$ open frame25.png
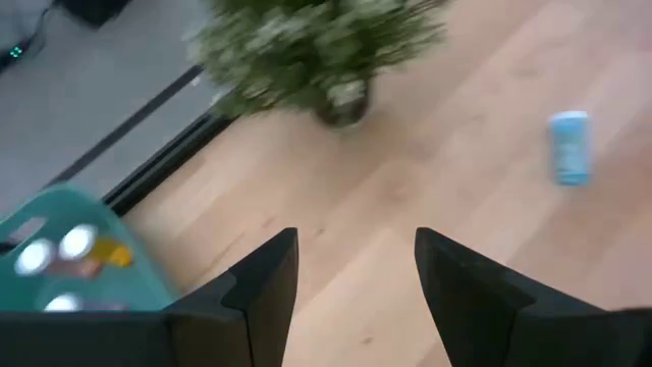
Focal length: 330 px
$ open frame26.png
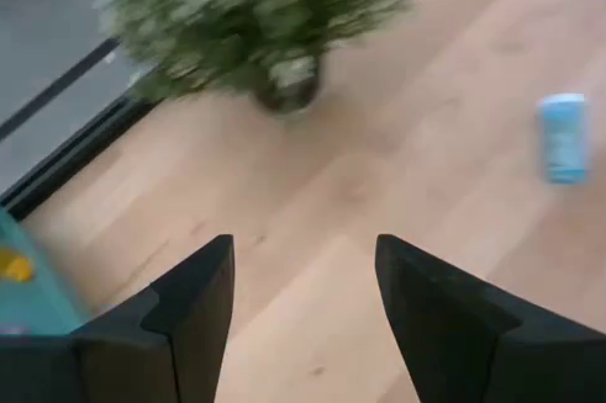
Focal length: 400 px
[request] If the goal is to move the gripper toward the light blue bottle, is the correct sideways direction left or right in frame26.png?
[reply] Right.
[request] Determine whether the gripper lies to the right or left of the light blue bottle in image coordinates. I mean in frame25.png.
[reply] Left.
